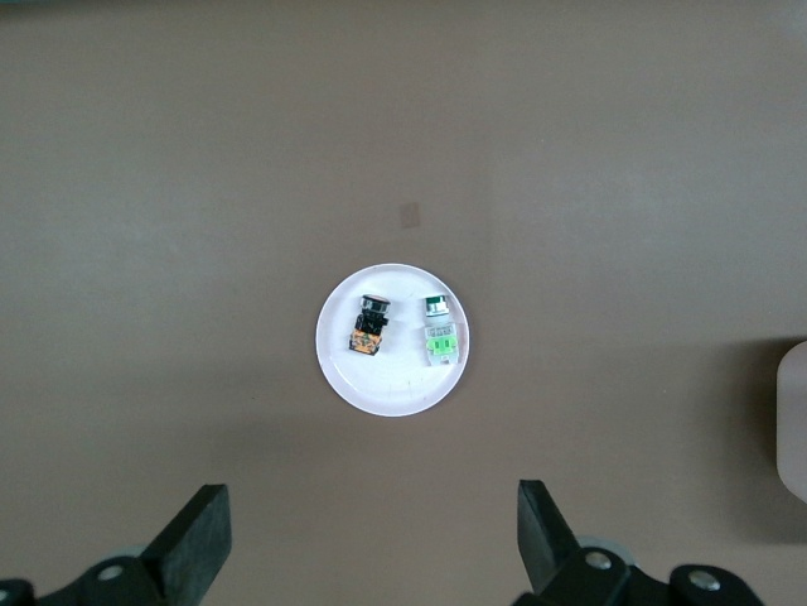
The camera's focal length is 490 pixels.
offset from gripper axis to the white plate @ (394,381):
left by 0.7 cm, down by 6.7 cm
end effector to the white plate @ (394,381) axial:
43.8 cm
